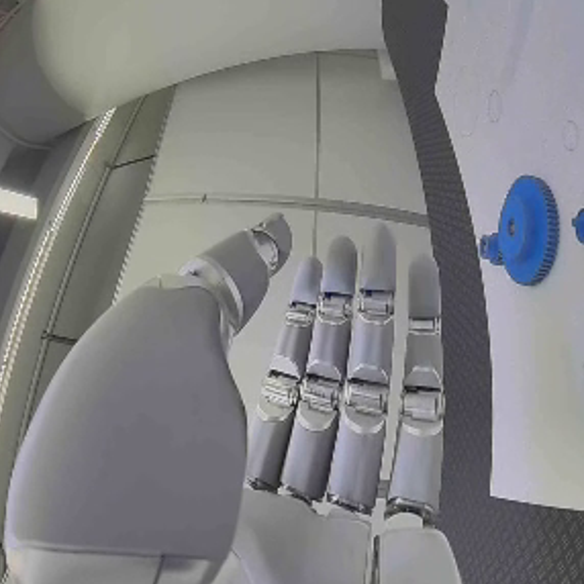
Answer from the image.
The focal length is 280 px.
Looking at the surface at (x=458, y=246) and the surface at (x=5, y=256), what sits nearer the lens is the surface at (x=458, y=246).
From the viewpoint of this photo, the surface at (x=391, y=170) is 117 cm away.
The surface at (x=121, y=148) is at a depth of 179 cm.
